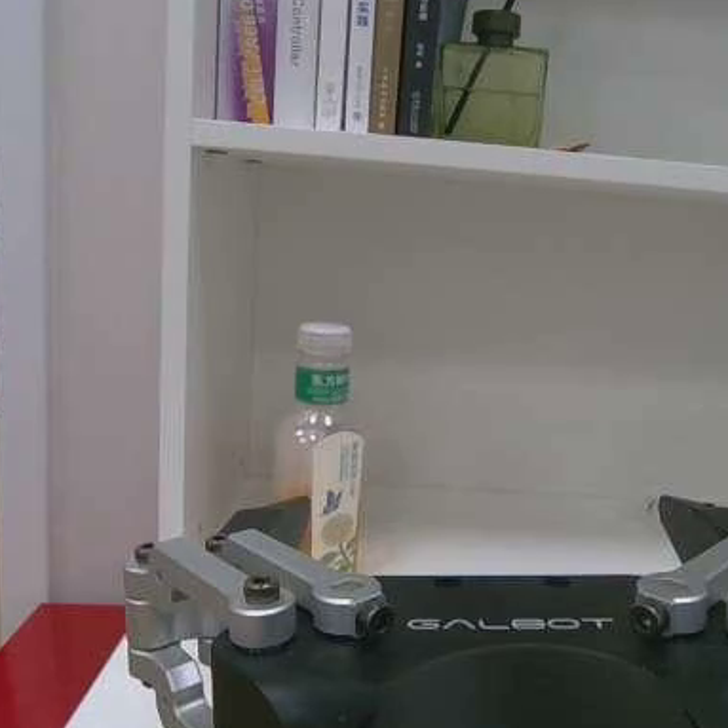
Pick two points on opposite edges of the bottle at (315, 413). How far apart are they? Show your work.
True size ≈ 3.9 cm
Edges: (293, 409), (343, 420)
Size in the image = √((343 - 293)² + (420 - 409)²) = 51 px
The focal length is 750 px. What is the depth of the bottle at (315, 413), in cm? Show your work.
Distance = focal length · true size / size in the image = 750 · 3.9 / 51 = 57.4 cm
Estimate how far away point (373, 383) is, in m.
0.79
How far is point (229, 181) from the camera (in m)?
0.63
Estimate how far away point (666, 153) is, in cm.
76.1
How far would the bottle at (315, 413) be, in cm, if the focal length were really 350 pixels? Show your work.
Distance = focal length · true size / size in the image = 350 · 3.9 / 51 = 26.8 cm
